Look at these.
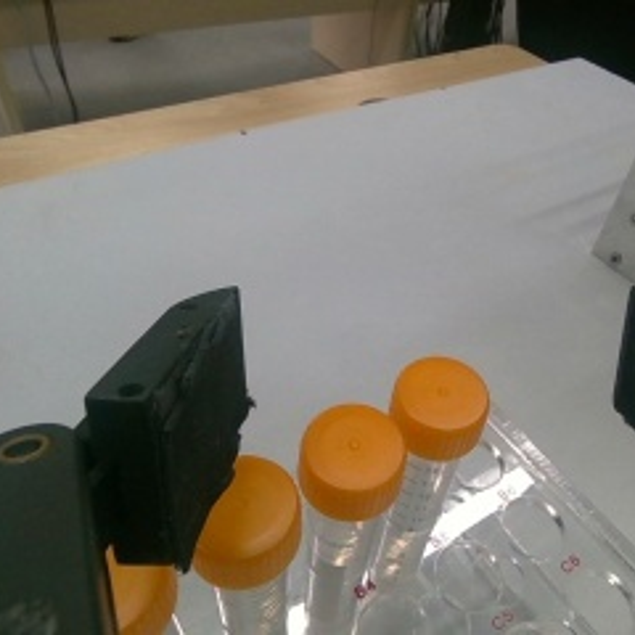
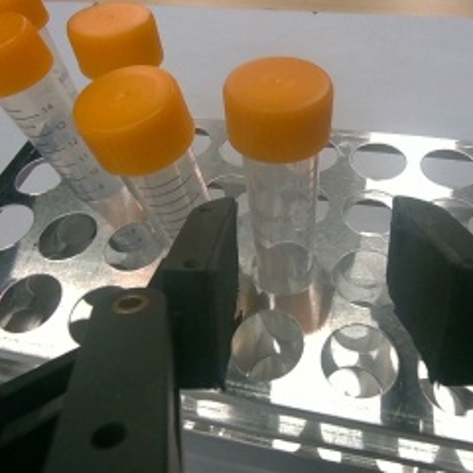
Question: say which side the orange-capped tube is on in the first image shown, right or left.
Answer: right

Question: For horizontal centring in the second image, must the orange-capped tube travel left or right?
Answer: right

